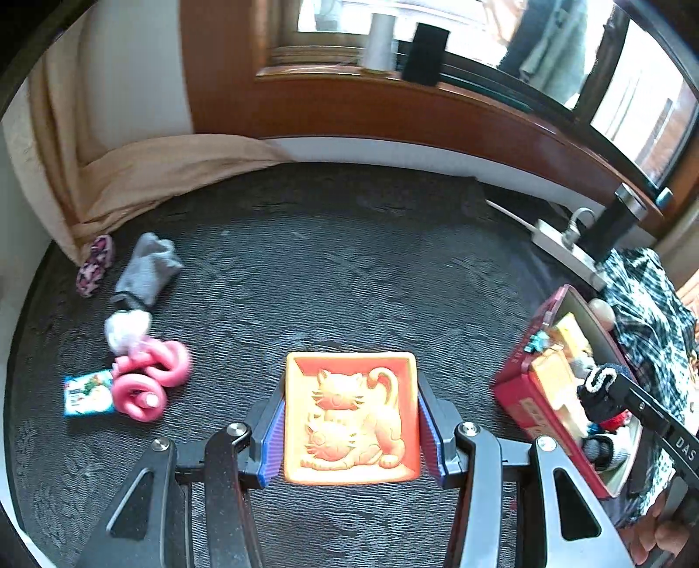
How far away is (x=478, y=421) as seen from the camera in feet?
0.743

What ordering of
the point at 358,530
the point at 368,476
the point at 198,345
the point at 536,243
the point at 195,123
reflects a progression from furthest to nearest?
the point at 536,243, the point at 195,123, the point at 198,345, the point at 358,530, the point at 368,476

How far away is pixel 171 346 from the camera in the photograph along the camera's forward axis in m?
0.211

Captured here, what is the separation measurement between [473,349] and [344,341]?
5.47 inches

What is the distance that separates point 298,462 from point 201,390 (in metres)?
0.178

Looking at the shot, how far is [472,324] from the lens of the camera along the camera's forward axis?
0.281m

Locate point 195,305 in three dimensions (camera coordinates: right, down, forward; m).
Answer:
(-0.168, -0.001, 0.254)

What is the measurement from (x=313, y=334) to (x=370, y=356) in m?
0.160

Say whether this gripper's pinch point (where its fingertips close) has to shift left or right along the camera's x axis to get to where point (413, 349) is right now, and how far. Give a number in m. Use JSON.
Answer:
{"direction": "right", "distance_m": 0.060}

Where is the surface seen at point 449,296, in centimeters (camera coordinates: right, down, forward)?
(11.2, -1.2, 29.6)

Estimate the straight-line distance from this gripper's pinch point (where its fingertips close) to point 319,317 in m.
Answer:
0.139

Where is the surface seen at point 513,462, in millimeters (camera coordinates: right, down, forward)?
(49, 47, 61)

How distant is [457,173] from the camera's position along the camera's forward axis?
42.5cm

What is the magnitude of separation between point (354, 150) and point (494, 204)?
0.255 metres

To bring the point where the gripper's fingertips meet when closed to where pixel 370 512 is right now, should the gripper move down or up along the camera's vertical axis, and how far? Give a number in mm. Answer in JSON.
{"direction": "down", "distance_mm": 140}

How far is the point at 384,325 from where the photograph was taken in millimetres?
268

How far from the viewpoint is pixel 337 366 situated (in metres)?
0.100

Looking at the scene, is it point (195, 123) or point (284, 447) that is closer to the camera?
point (284, 447)

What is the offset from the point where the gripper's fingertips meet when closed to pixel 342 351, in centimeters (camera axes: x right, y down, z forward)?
(-0.9, 0.8, 12.0)

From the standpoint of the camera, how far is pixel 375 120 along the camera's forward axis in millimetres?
342

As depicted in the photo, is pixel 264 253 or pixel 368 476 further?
pixel 264 253

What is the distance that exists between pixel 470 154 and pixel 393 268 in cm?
30.1

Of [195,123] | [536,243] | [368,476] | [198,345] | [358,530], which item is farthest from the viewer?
[536,243]

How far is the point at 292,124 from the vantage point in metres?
0.335

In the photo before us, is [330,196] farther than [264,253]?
Yes

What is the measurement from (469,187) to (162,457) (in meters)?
0.488

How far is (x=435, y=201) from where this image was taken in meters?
0.377
